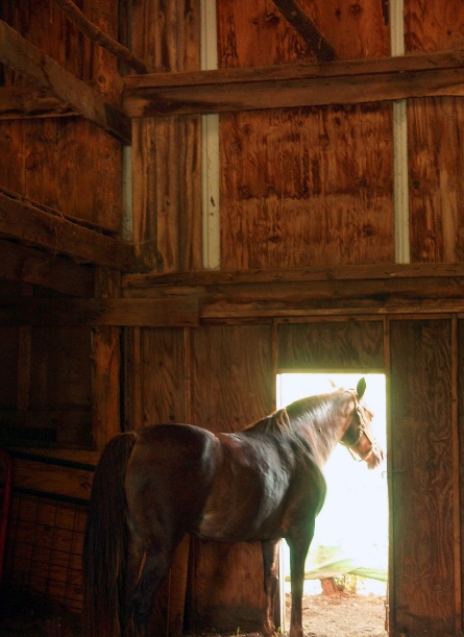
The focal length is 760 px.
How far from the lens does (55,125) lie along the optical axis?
21.7 ft

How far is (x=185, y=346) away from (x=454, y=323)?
212 centimetres

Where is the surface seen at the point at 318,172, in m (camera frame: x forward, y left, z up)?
(6.22, -0.70, 1.18)

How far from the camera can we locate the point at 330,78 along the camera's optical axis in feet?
20.3

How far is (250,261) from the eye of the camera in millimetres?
6239

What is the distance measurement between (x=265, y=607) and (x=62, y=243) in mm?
3001

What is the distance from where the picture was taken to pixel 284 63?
6.32 metres

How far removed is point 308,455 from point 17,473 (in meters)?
2.42

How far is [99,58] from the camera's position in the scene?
6.51m

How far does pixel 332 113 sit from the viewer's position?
6.22 m

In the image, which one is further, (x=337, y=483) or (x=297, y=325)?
(x=337, y=483)

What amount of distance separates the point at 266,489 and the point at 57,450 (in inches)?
78.9

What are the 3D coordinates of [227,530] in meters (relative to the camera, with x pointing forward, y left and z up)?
(5.04, 0.03, -1.41)

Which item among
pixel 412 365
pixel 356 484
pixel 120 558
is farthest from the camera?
pixel 356 484

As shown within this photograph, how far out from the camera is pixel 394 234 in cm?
604

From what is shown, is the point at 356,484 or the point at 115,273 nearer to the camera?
the point at 115,273

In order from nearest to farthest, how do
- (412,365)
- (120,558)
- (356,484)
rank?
1. (120,558)
2. (412,365)
3. (356,484)

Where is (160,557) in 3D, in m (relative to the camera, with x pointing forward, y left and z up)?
(4.60, 0.44, -1.45)

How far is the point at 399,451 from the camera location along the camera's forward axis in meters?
5.92

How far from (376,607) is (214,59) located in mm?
5139

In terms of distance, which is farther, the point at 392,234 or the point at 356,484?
the point at 356,484

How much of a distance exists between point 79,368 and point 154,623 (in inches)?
83.9

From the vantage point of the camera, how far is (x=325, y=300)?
6.06 m
